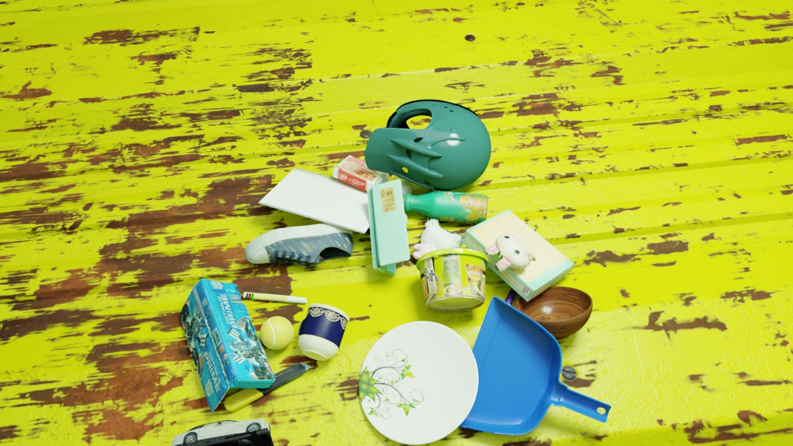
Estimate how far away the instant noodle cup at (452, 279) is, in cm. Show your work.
Opposite edges: (416, 266), (486, 266)
Physical span ≈ 14.1 cm
Apparent span = 486 - 416 = 70 px
Focal length ≈ 570 px
Depth = focal length · physical span / apparent span = 570 · 14.1 / 70 = 114.8 cm
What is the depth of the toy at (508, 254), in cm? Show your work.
Opposite edges: (497, 237), (523, 269)
Physical span ≈ 8.3 cm
Apparent span = √((523 - 497)² + (269 - 237)²) = 41 px
Depth = focal length · physical span / apparent span = 570 · 8.3 / 41 = 115.4 cm
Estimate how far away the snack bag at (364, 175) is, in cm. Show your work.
Opposite edges: (340, 161), (386, 181)
Physical span ≈ 11.8 cm
Apparent span = √((386 - 340)² + (181 - 161)²) = 50 px
Depth = focal length · physical span / apparent span = 570 · 11.8 / 50 = 134.5 cm
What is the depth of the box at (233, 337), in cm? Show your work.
Opposite edges: (201, 278), (244, 389)
Physical span ≈ 23.1 cm
Apparent span = √((244 - 201)² + (389 - 278)²) = 119 px
Depth = focal length · physical span / apparent span = 570 · 23.1 / 119 = 110.6 cm
